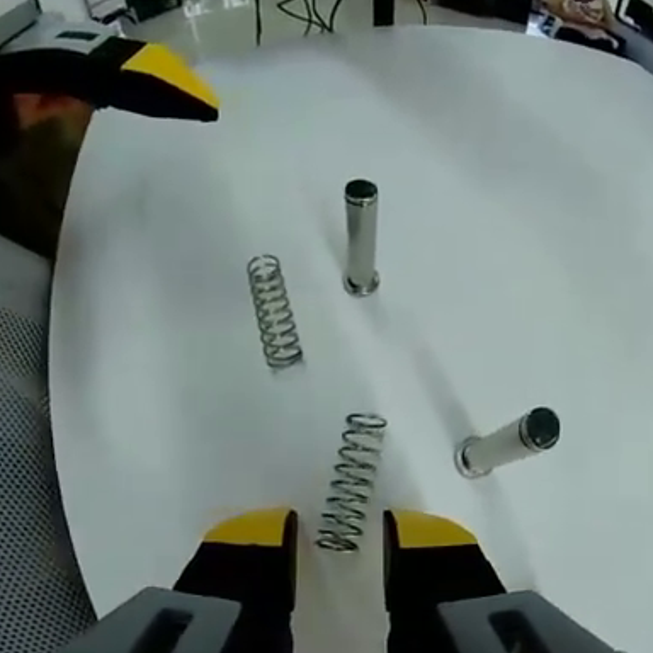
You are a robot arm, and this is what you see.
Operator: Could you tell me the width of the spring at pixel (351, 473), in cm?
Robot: 1.7 cm.
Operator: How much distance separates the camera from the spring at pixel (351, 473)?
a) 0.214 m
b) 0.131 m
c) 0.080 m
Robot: b) 0.131 m
